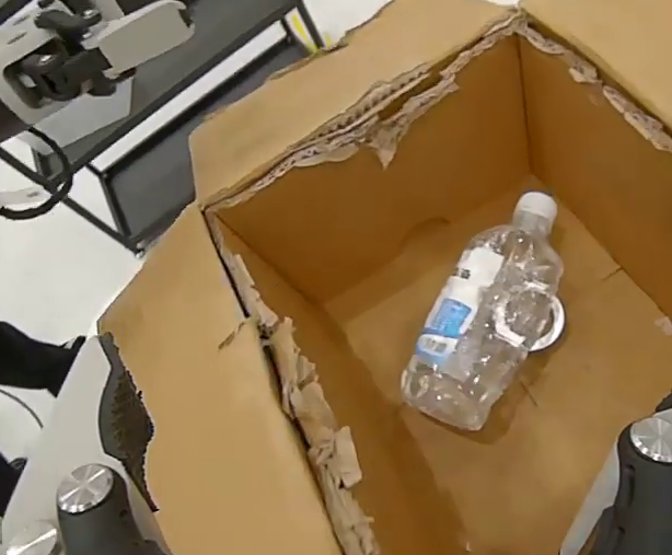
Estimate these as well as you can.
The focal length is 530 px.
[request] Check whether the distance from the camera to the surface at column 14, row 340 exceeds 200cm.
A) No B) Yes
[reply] A)
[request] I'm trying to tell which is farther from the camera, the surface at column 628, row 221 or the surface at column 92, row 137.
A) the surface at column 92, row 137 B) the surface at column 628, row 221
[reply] A)
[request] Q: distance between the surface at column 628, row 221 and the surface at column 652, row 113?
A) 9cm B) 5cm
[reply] A)
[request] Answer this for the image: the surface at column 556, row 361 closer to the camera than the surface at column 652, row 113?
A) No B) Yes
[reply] A)
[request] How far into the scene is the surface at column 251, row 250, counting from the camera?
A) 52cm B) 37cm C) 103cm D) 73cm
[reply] B)
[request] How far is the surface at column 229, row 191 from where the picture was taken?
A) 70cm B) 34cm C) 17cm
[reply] B)
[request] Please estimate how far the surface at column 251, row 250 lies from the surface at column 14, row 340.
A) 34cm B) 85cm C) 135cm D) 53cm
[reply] B)
